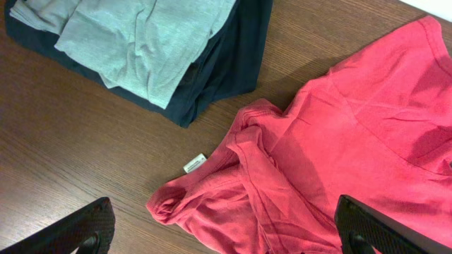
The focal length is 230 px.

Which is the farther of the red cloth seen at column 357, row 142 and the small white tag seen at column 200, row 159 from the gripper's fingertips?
red cloth
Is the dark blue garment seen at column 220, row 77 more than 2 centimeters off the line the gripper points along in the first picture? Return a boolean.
false
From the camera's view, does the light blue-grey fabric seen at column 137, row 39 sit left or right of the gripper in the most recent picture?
left
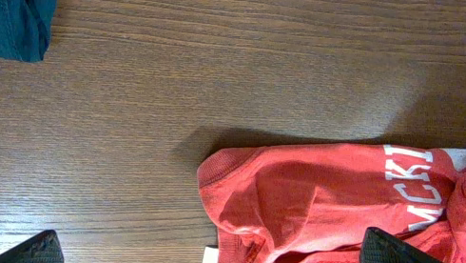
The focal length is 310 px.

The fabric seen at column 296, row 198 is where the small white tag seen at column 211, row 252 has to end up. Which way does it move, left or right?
right
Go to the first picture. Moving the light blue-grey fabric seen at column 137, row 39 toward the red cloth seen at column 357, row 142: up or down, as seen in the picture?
down
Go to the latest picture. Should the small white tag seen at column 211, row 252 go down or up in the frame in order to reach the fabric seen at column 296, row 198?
up
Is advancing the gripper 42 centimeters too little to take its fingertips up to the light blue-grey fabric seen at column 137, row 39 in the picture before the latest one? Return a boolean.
false
